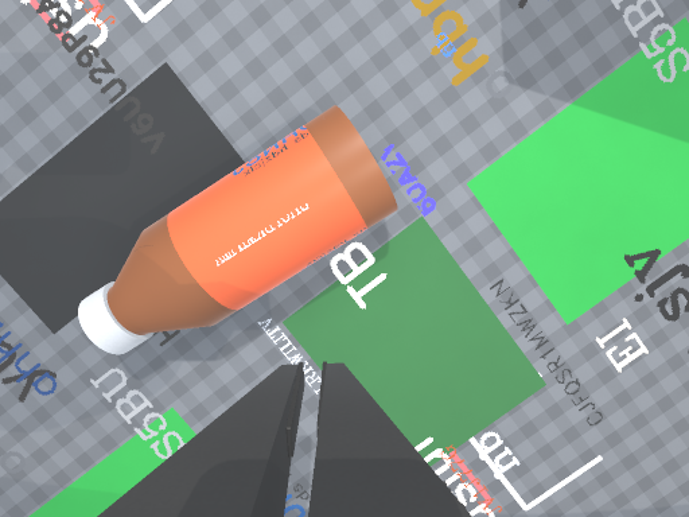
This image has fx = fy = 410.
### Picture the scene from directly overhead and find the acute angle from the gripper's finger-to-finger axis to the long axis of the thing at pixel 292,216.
Approx. 31°.

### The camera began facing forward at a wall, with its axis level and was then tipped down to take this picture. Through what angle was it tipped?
Approx. 82°.

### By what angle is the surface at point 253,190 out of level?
Approx. 27°.

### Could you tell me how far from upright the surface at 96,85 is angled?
Approx. 90°.

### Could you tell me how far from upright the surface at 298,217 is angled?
Approx. 76°.

